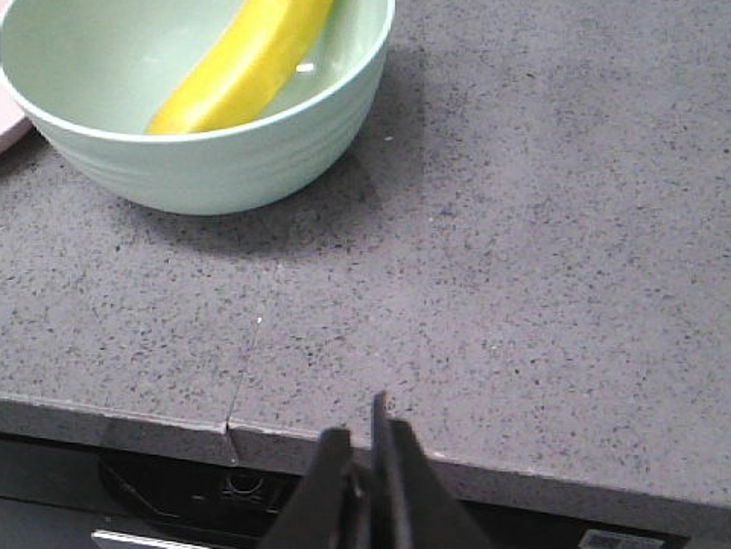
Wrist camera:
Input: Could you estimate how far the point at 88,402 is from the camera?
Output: 34.4 centimetres
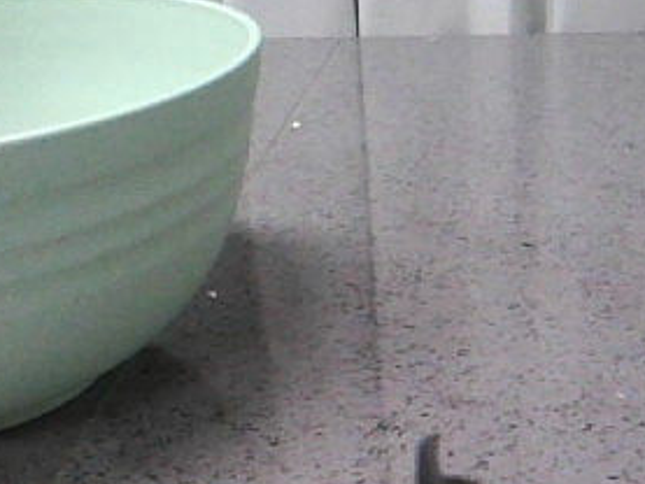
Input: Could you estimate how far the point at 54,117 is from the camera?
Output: 41.6 centimetres
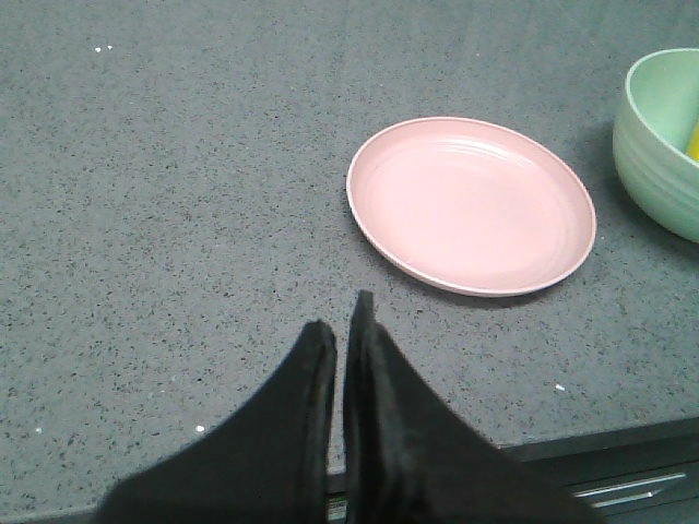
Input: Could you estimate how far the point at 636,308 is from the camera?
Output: 39.7 centimetres
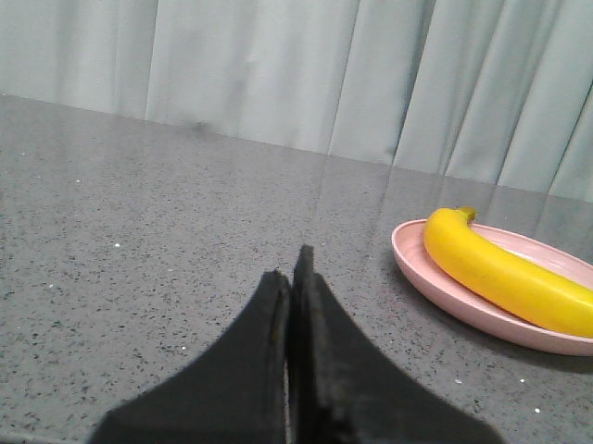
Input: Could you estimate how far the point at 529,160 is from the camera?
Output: 79.8 centimetres
